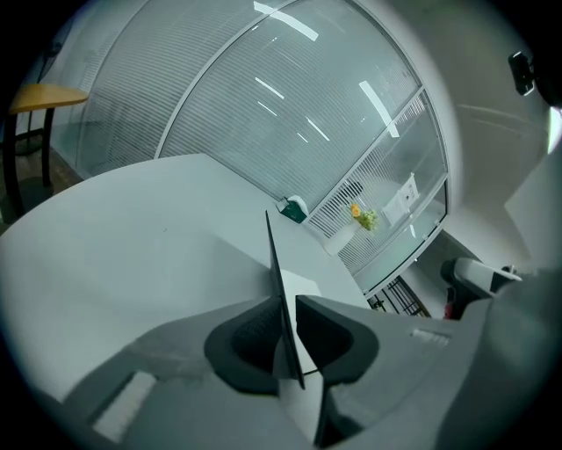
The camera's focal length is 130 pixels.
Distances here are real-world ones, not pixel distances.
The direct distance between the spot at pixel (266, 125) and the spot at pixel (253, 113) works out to 3.7 inches.
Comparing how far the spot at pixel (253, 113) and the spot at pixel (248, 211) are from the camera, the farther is the spot at pixel (253, 113).
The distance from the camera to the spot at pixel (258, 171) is 29.1 inches.
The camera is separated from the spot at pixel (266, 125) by 24.0 inches.
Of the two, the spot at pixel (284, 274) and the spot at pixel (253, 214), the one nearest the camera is the spot at pixel (284, 274).
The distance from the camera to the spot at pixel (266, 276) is 10.4 inches.
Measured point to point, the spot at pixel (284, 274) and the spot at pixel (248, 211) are 10.1 inches apart.
